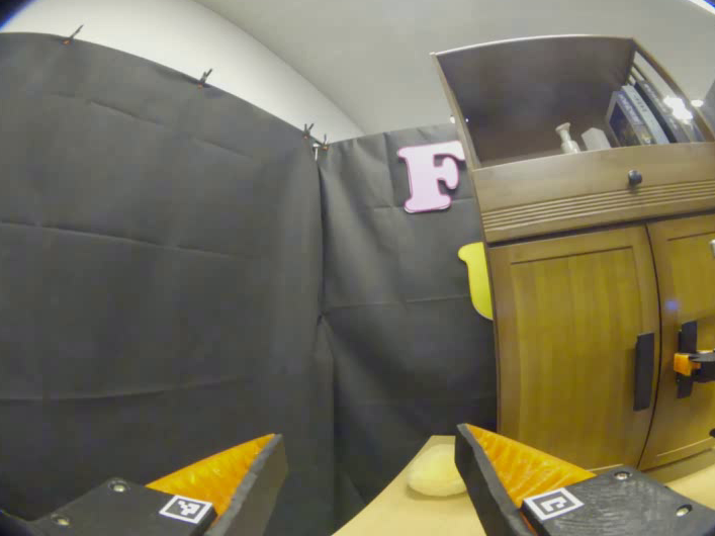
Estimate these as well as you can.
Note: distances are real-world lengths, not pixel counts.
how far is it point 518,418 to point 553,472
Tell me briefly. Straight line: 0.337 metres.
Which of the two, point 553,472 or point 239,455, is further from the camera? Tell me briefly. I'd go with point 239,455.
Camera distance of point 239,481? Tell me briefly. That's 0.078 metres.
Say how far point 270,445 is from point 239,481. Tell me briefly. 0.031 metres
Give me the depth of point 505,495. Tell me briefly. 0.064 metres from the camera.
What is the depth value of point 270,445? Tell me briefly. Maybe 0.109 metres.
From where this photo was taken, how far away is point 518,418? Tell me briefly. I'd estimate 0.337 metres.
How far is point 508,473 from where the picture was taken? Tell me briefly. About 0.075 metres.
